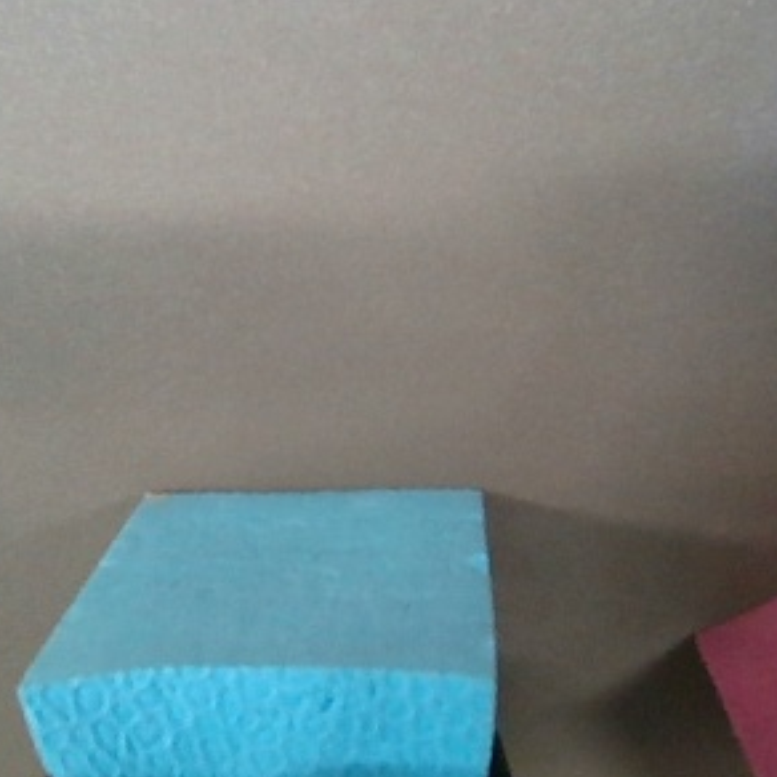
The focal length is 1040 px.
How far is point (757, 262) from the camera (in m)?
0.16
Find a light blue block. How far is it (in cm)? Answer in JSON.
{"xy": [264, 690], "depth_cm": 12.3}
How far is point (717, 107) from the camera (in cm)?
15.2
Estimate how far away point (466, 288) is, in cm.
16.4
